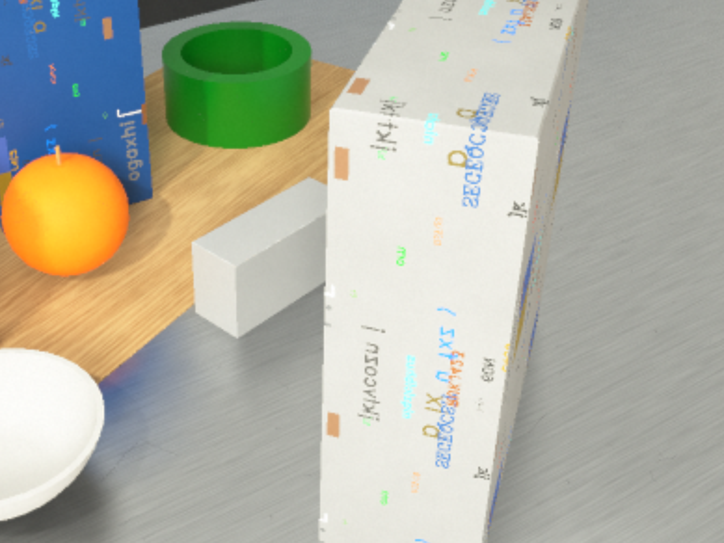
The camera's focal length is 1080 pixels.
As seen in the photo, which lies farther from the camera: the block at (263, 259) or the box at (443, 250)?
A. the block B. the box

A.

Checking: how far is the spot at pixel (380, 216) from my camera right now?
A. 13.3 inches B. 7.0 inches

A.

I wonder if the spot at pixel (144, 47) is further away from the camera than the spot at pixel (129, 49).
A. No B. Yes

B.

What is the depth value of the spot at pixel (140, 350)?
A. 14.2 inches B. 21.0 inches

B.

Need the farther of the spot at pixel (362, 292) and the spot at pixel (650, 190) from the camera.
A. the spot at pixel (362, 292) B. the spot at pixel (650, 190)

B.

Distance of the block at (263, 259) relative to the box at (443, 250)?
A. 27.0 inches B. 8.2 inches C. 14.9 inches

B.

